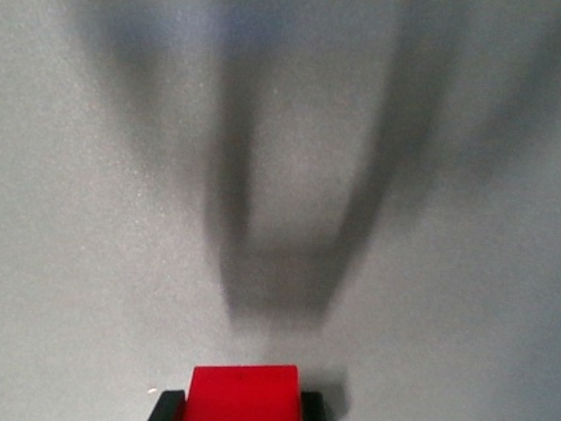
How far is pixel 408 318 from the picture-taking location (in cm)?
19.7

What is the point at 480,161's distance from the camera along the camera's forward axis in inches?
6.06

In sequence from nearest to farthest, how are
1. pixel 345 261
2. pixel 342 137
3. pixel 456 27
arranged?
pixel 456 27
pixel 342 137
pixel 345 261

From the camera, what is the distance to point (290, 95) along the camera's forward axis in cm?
13.7

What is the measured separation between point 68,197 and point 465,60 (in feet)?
0.399

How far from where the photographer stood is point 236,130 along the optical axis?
0.472ft

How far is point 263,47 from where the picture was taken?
0.129 m

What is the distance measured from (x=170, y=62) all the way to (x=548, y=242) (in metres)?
0.138

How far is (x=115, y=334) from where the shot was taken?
0.649 feet

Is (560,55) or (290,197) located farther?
(290,197)

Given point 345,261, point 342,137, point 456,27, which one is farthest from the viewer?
point 345,261

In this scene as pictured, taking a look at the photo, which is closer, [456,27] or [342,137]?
[456,27]

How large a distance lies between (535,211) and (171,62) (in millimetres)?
123

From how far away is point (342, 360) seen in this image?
0.698 feet

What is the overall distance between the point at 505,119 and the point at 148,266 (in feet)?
0.404

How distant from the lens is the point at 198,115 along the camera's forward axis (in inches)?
5.53

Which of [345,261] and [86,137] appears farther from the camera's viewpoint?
[345,261]

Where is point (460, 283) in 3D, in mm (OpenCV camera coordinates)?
(67, 27, 186)

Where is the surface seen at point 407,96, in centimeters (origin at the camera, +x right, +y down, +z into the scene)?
(3.4, -3.0, 13.9)

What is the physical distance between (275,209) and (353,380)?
10.3 cm

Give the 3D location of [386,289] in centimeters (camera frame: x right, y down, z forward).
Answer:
(4.0, 3.0, 18.7)

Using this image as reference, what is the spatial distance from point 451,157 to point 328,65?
0.049 m

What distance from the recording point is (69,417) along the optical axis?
234mm
